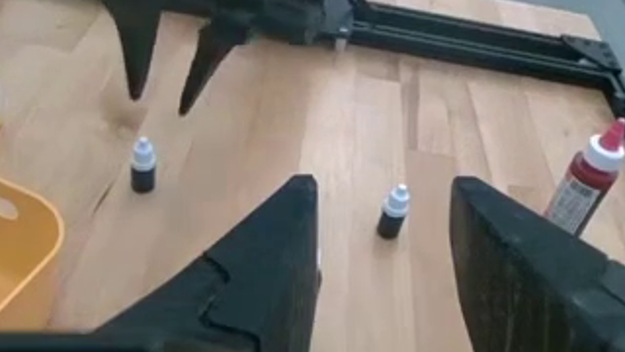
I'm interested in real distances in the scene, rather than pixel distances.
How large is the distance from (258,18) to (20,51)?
1.035 feet

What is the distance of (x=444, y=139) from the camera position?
2.007 ft

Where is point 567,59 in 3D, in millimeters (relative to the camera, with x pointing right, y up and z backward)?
(306, 140, -747)

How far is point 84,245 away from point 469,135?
36.9cm

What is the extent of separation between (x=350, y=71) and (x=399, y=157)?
0.138 meters

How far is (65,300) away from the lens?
0.418 m

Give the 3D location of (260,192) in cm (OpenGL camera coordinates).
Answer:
(-4.2, -1.2, -51.9)

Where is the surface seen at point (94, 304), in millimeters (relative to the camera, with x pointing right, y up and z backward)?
(-140, -82, -421)

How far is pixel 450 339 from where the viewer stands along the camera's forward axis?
447mm

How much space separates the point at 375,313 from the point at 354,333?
23 mm

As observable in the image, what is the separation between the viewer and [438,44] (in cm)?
71.7

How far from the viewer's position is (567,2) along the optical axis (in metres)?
3.163

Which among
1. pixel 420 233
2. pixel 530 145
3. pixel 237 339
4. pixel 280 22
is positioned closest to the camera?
pixel 237 339

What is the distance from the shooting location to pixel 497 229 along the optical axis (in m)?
0.084

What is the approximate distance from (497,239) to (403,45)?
65.6 centimetres

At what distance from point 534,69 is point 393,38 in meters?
0.168

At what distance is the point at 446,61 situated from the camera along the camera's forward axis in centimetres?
72.2

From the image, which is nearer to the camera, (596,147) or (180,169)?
(596,147)

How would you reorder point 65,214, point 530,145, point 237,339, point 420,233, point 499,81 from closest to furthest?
1. point 237,339
2. point 65,214
3. point 420,233
4. point 530,145
5. point 499,81

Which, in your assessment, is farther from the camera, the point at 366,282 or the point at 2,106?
the point at 2,106

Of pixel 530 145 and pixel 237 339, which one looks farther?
pixel 530 145

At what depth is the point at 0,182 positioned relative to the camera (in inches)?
14.92

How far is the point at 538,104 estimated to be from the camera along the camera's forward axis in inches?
27.09
